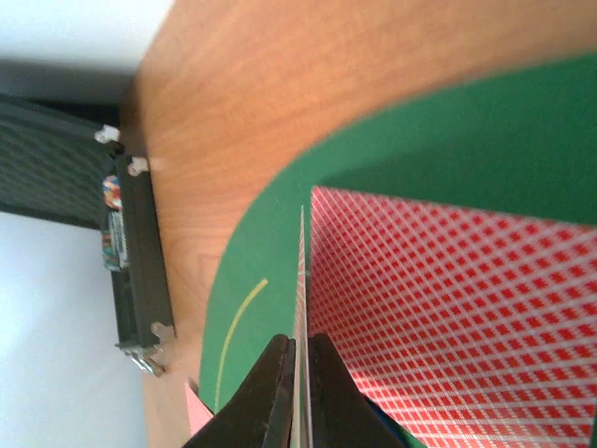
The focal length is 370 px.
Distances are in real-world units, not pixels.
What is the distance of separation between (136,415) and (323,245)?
2.485 ft

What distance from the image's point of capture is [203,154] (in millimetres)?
239

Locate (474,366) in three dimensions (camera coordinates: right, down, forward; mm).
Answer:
(40, 32, 82)

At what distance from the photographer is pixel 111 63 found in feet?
1.300

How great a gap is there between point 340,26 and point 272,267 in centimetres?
10.0

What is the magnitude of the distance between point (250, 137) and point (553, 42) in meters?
0.131

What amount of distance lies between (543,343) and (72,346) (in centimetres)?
74.9

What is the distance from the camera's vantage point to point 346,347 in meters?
0.122

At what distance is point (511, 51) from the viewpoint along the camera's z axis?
0.227ft

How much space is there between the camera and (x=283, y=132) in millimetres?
148

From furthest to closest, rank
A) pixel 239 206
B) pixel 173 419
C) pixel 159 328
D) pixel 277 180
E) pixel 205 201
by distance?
1. pixel 173 419
2. pixel 159 328
3. pixel 205 201
4. pixel 239 206
5. pixel 277 180

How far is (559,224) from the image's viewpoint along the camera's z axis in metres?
0.065

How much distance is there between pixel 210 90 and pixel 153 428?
1.946 feet

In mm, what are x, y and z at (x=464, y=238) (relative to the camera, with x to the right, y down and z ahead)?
(37, 3, 81)

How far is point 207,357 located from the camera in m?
0.271

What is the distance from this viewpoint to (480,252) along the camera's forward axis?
0.255 ft

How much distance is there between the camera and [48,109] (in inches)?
14.82

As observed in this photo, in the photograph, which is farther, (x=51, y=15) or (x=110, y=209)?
(x=110, y=209)

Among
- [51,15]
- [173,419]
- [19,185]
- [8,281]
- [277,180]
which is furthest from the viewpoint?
[8,281]

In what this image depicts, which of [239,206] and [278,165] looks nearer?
[278,165]

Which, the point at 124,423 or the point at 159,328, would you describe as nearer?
the point at 159,328

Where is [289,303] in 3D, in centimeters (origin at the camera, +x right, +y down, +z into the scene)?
(-0.4, 3.4, 15.5)

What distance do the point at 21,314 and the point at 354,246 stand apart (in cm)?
69.1
